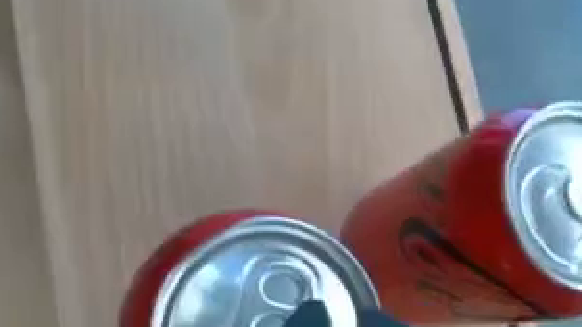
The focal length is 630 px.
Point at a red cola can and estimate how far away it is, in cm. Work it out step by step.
Location: (509, 231)
Endpoints: (461, 139), (570, 316)
Apparent span = √((570 - 461)² + (316 - 139)²) = 208 px
Actual span ≈ 5.9 cm
Depth = focal length × actual span / apparent span = 630 × 5.9 / 208 = 17.9 cm
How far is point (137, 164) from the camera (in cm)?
26.1
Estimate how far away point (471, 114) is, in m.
0.32
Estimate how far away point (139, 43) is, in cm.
27.1
